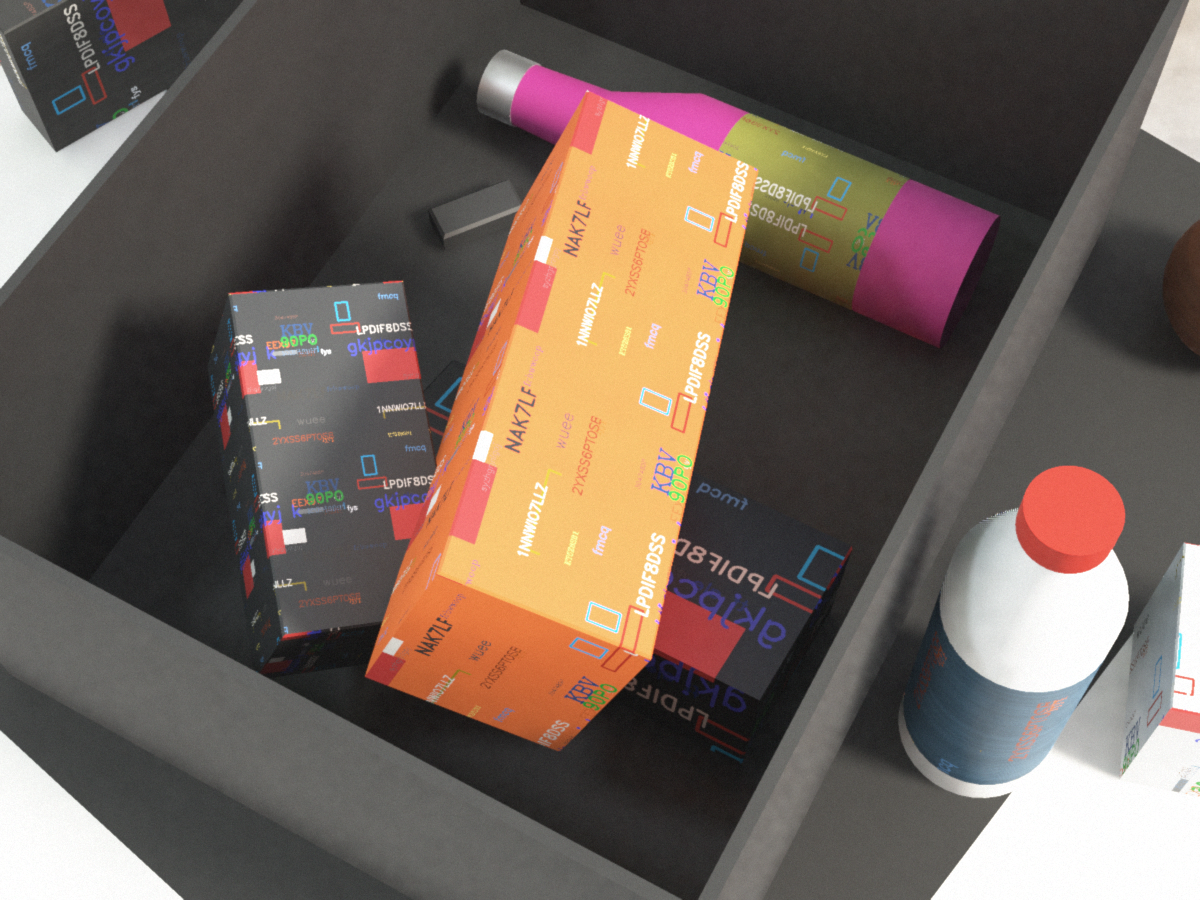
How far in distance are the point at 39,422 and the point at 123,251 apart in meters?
0.068

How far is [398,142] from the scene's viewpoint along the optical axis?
821 mm

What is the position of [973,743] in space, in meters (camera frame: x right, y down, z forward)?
(0.132, 0.104, 0.641)

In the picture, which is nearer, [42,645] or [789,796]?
[789,796]

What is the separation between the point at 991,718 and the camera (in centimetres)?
61.7

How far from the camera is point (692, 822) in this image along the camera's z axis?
68.0cm

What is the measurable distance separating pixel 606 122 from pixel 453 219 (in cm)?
18.1

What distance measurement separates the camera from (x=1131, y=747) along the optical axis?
0.676 meters

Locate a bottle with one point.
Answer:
[1016, 635]

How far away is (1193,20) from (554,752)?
61.40 inches

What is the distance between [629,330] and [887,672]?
202 mm

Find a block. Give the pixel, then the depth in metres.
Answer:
[475,214], 0.804 metres

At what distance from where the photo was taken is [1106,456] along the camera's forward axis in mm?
756

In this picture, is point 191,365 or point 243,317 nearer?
point 243,317

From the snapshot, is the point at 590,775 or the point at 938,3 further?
the point at 938,3

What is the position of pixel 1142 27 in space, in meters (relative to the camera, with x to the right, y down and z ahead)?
(0.208, -0.162, 0.695)

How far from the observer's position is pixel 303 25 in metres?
0.698

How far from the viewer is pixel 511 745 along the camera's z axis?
2.283ft

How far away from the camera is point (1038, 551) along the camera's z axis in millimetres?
542
